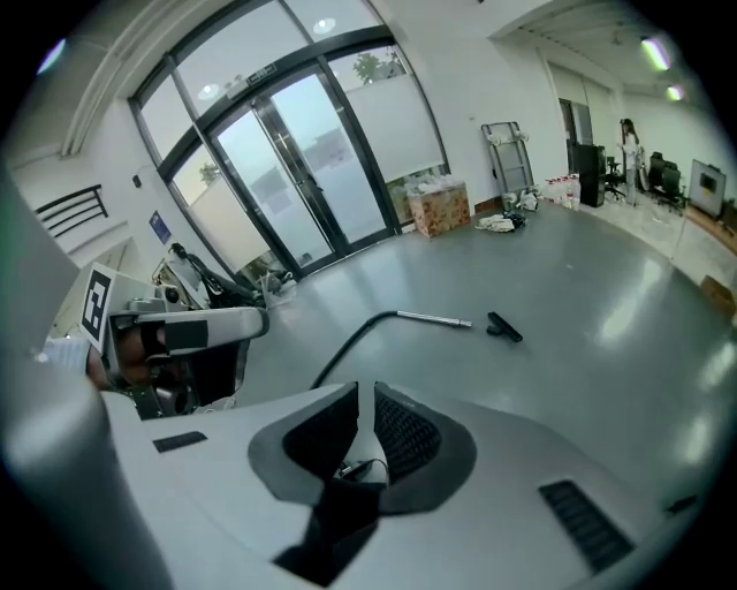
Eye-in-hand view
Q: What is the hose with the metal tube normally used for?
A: vacuum cleaning
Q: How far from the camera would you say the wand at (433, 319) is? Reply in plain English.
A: It's about 3.4 ft away.
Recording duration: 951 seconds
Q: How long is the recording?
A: The recording is 951 seconds long.
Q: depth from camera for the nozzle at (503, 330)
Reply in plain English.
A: 2.5 ft, roughly.
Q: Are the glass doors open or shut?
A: The glass doors are shut.
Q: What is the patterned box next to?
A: The patterned box is next to the glass doors, by the wall.
